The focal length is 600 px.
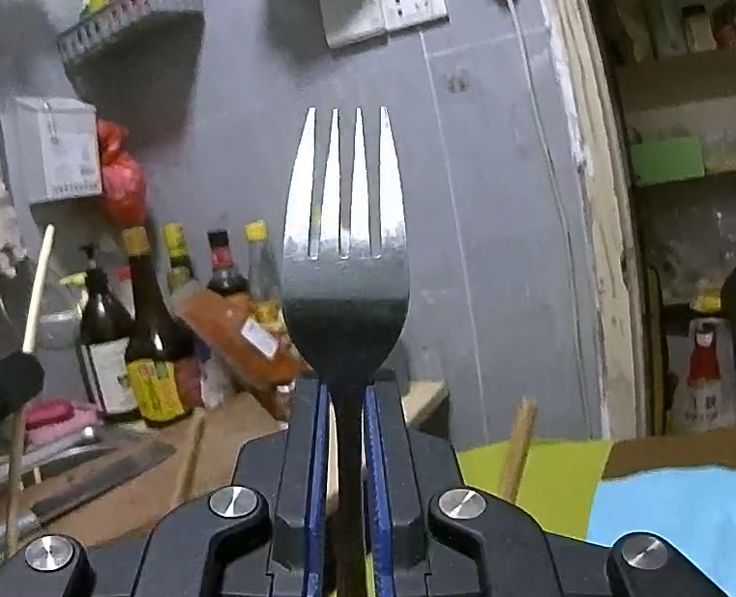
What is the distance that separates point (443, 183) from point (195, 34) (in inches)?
18.47

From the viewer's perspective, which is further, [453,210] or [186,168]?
[186,168]

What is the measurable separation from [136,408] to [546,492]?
1.923 feet

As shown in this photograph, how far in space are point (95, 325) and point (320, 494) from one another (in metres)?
0.795

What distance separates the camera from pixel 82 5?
2.875ft

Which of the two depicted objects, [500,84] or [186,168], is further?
[186,168]

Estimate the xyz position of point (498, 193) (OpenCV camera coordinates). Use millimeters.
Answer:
(159, -125, 702)

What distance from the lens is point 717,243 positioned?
1.614 m

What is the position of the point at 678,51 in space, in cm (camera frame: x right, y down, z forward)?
(100.3, -75.3, 158.8)

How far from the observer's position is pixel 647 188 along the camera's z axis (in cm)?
171.4

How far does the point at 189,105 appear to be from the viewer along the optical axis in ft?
2.887

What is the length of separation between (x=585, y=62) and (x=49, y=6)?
0.854m

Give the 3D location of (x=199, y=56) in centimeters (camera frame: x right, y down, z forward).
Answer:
(-26.3, -37.6, 85.0)

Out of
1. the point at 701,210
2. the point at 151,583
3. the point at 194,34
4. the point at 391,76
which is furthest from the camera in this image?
the point at 701,210

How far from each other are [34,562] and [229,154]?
85.4 cm

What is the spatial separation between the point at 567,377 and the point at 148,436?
0.517 m

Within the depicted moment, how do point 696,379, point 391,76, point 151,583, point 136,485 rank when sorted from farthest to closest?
point 696,379 → point 391,76 → point 136,485 → point 151,583

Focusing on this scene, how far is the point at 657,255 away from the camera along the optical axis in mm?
1758

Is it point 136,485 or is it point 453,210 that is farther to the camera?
point 453,210

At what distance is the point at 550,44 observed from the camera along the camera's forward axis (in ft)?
2.074

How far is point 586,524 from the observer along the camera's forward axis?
374 mm

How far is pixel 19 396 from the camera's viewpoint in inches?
7.22

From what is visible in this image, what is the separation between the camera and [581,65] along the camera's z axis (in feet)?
2.071
